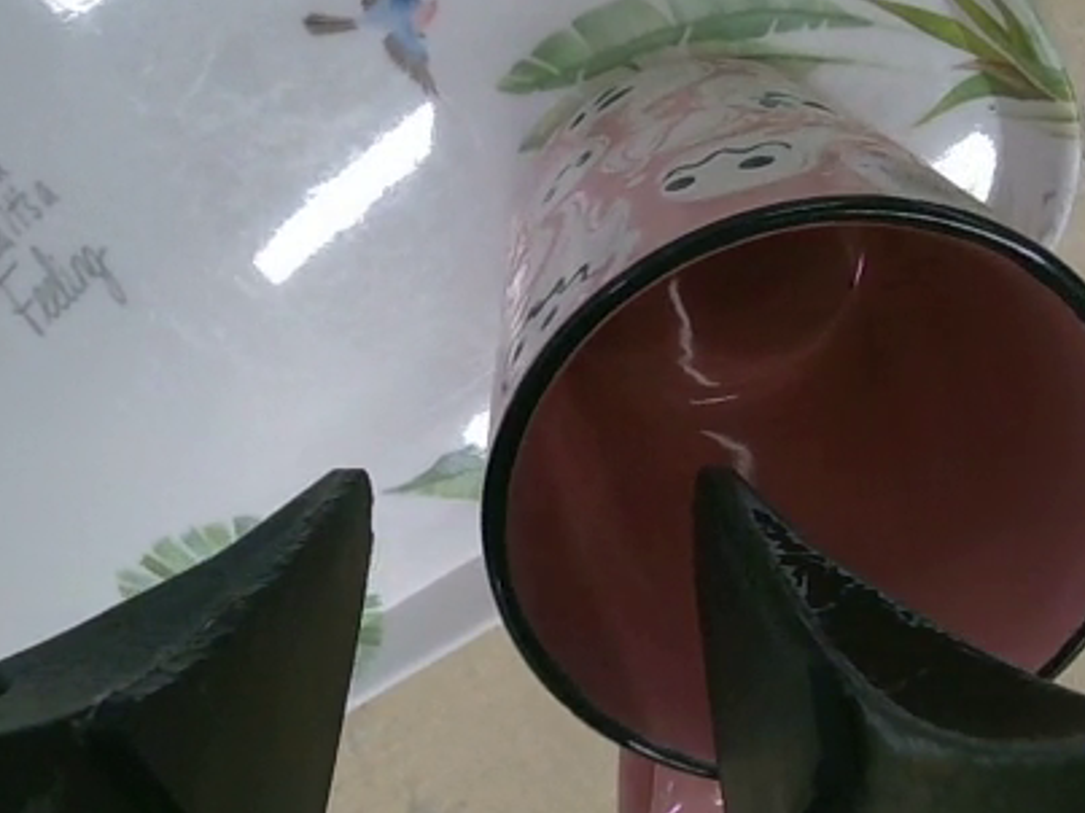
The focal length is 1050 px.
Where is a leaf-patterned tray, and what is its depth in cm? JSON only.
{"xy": [160, 17], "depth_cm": 22.3}
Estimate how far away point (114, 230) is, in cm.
24.0
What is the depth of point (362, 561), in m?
0.137
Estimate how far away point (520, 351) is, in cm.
13.2
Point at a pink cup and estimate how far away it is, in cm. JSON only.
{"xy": [752, 292], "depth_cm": 23.8}
